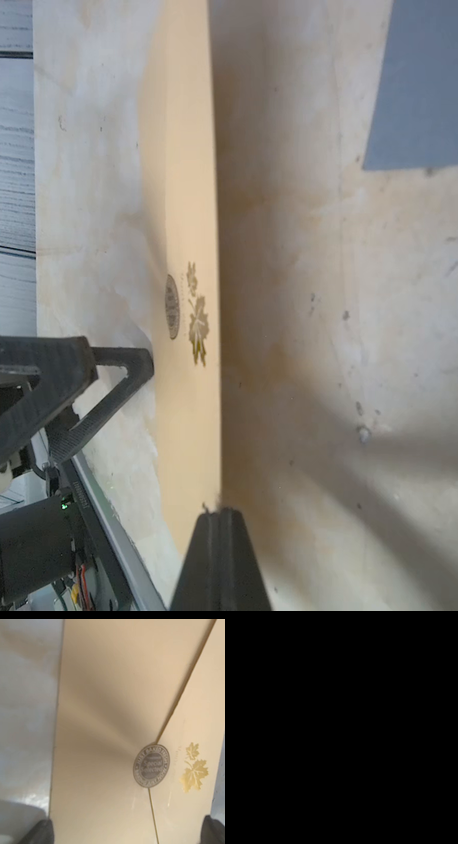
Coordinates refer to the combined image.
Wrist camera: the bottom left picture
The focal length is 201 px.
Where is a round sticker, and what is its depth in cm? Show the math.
Pixel: (152, 765)
Endpoints: (151, 744), (151, 787)
Size in the image = 787 - 744 = 43 px
Real size ~ 2.7 cm
Distance = focal length * real size / size in the image = 201 * 2.7 / 43 = 12.6 cm
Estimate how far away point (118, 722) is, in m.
0.101
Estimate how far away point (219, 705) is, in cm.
14.7
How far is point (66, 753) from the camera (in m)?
0.089
